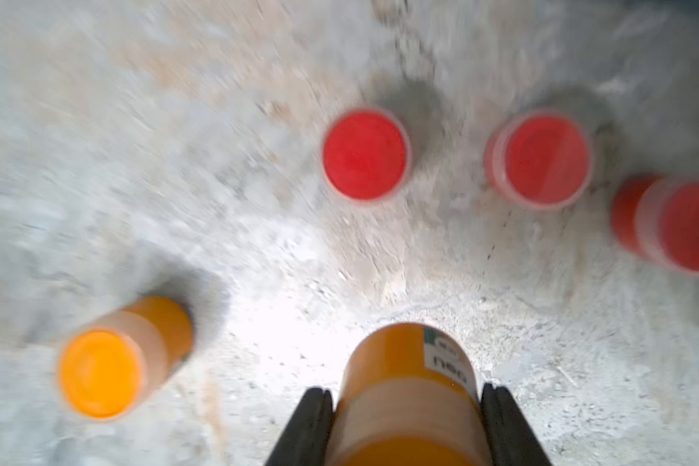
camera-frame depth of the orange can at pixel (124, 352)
14.8 centimeters.
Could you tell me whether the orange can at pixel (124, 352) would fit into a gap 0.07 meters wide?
Yep.
